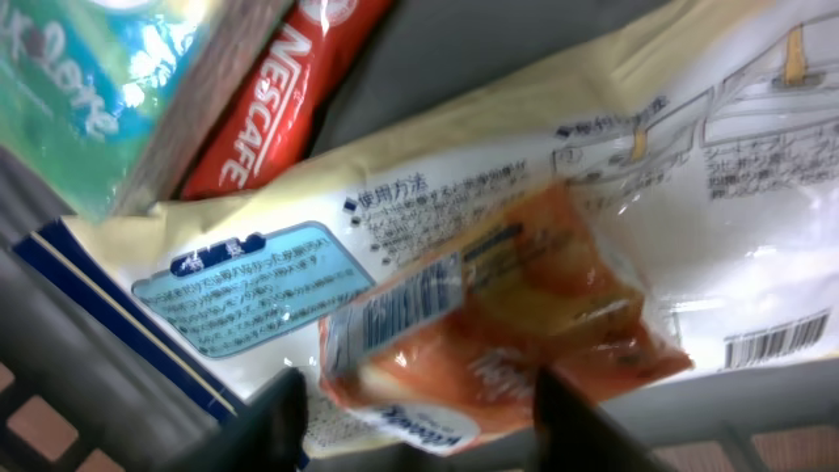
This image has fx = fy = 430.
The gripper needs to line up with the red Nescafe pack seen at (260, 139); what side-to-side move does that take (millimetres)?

43 mm to the left

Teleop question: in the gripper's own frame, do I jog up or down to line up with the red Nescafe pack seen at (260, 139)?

up

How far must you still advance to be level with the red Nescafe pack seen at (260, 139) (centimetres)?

approximately 4.4 cm

